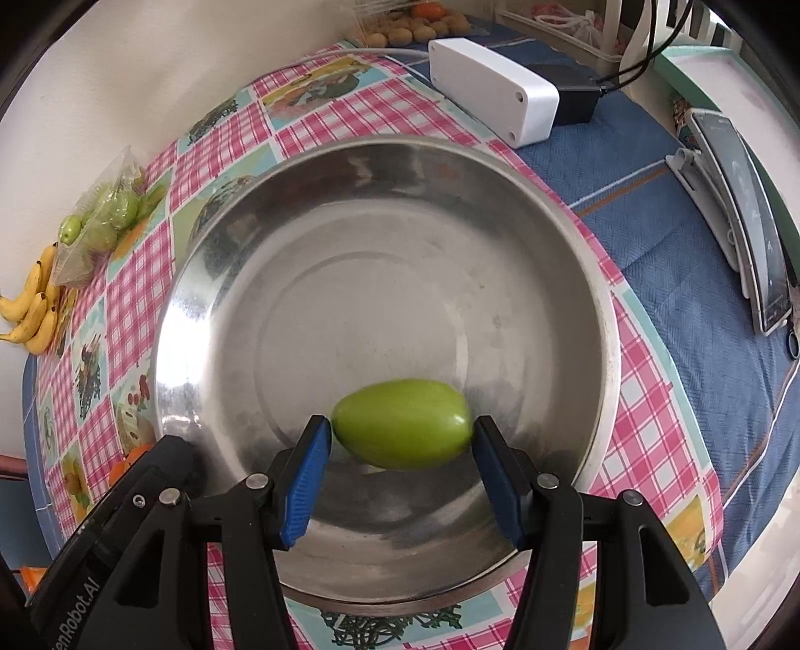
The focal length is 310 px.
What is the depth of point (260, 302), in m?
0.163
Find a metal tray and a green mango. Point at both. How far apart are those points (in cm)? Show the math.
Metal tray: at (381, 258), depth ≈ 15.6 cm
Green mango: at (401, 423), depth ≈ 9.9 cm
Offset in the image plane ≈ 7.2 cm
Depth offset = 15.6 - 9.9 = 5.7 cm
Total distance = √(offset in the image plane² + depth offset²) = √(7.2² + 5.7²) = 9.2 cm
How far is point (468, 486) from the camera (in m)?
0.122
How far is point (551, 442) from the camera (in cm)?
10.9
